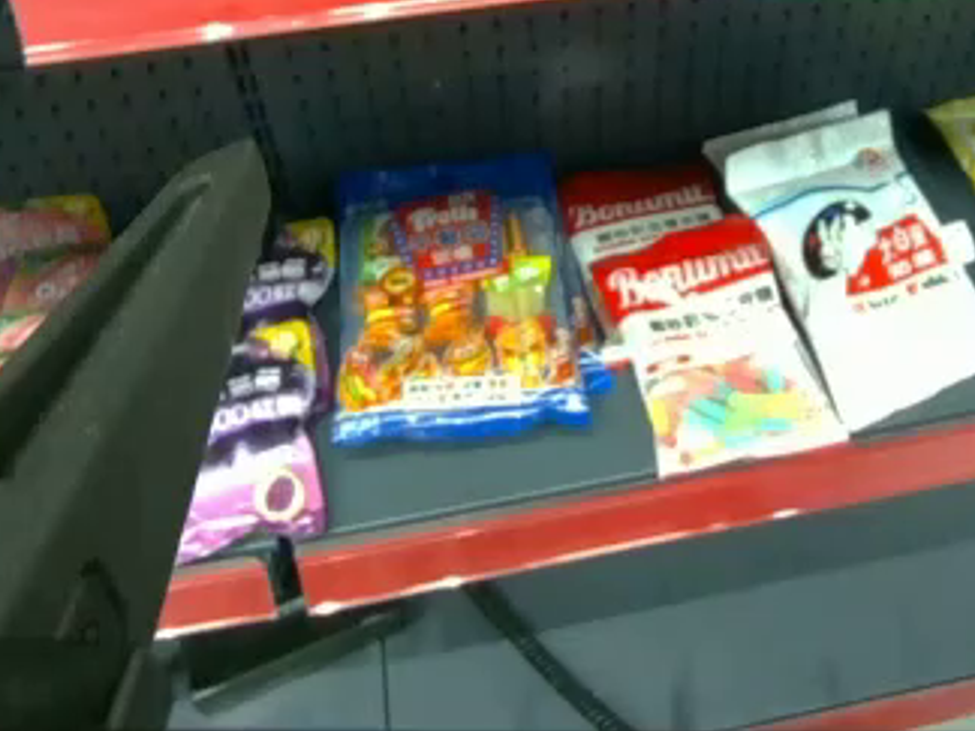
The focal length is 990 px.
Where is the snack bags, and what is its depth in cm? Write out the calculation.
Pixel: (461, 281)
Endpoints: (341, 306), (579, 296)
Size in the image = √((579 − 341)² + (306 − 296)²) = 238 px
Physical size ≈ 16.3 cm
Depth = focal length × physical size ÷ size in the image = 990 × 16.3 ÷ 238 = 67.8 cm
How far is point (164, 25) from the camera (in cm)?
31.0
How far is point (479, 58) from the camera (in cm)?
71.8
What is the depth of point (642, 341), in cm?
65.2
